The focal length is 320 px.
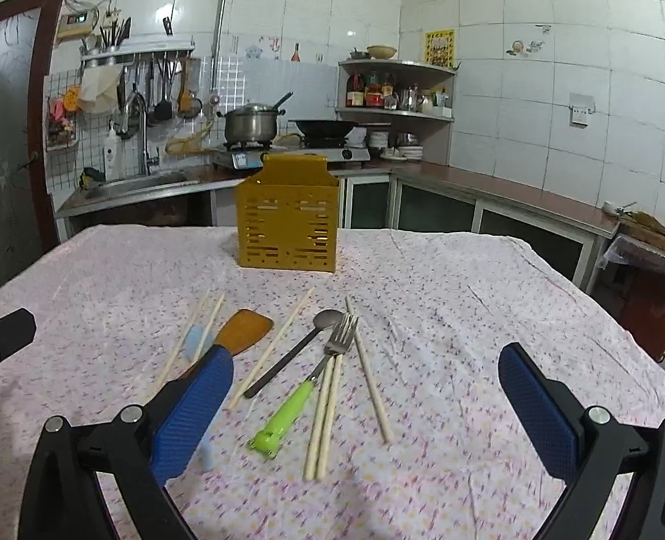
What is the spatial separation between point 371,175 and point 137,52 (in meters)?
1.322

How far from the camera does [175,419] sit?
0.236ft

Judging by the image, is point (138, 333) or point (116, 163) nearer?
point (138, 333)

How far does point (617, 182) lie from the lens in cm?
103.9

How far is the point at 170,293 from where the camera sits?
0.400m

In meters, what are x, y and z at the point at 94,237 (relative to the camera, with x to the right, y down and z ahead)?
(-0.524, -0.064, 0.559)

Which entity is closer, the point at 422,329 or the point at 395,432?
the point at 395,432

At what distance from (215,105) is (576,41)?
1.888 m

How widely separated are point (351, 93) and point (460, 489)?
2.038m

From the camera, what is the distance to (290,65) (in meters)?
1.567

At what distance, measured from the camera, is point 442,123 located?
5.923 feet

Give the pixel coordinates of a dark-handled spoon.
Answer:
(291,353)

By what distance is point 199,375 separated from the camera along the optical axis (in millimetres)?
90

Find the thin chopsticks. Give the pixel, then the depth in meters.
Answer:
[374, 384], 0.274 meters

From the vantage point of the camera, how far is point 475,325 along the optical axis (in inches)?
14.08

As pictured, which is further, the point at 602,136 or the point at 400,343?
the point at 602,136

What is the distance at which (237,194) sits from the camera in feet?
1.448

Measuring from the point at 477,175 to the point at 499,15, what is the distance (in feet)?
3.389

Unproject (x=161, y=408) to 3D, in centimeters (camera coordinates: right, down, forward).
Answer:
(-4.7, 3.8, 7.3)

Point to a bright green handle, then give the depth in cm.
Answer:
[306, 389], 26.2 cm
